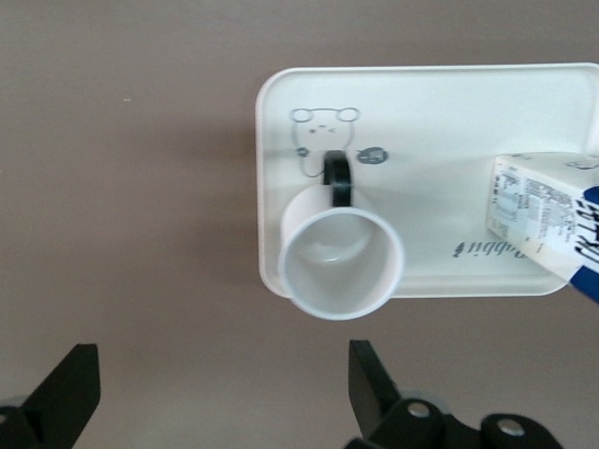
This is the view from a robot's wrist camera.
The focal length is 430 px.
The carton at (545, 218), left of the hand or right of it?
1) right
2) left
1
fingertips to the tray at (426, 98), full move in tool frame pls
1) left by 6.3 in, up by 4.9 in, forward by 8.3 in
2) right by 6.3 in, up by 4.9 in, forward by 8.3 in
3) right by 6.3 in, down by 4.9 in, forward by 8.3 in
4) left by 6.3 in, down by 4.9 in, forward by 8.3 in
2
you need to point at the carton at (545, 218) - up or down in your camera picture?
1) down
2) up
2
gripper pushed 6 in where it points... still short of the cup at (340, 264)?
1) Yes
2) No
1
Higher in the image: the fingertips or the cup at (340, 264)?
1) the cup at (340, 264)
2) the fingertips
1
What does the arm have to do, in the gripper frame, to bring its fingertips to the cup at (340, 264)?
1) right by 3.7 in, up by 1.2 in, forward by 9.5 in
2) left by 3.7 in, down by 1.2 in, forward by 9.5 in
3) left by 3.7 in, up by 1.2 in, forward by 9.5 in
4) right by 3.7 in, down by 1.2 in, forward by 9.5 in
4
